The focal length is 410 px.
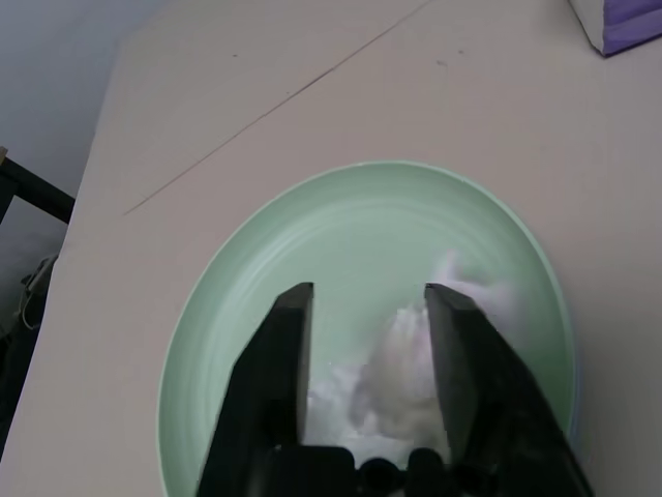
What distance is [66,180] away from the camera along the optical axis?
1.440m

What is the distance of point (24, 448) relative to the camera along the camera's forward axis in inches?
12.20

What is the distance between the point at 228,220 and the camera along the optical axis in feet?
1.015

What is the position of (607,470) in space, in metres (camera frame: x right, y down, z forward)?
(0.090, 0.072, 0.131)

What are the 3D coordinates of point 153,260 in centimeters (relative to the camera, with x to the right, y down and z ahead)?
(-15.0, 0.9, 33.9)

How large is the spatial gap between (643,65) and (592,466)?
182 millimetres

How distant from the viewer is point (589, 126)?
19.2 cm

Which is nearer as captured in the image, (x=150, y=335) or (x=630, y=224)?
(x=630, y=224)

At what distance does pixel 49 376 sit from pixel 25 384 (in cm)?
3.9

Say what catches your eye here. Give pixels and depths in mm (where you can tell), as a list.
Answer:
- mint green plate [341,228]: 225 mm
- crumpled white tissue [398,352]

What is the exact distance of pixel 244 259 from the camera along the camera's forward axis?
24.3cm

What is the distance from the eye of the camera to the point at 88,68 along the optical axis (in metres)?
1.187

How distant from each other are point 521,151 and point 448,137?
4.5 centimetres

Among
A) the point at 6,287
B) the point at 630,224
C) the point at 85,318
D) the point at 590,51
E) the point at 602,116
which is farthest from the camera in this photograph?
the point at 6,287

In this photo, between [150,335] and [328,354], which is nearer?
[328,354]

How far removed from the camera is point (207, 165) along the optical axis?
0.369 metres

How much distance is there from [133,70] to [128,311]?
515 millimetres

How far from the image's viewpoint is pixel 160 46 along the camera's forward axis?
25.60 inches
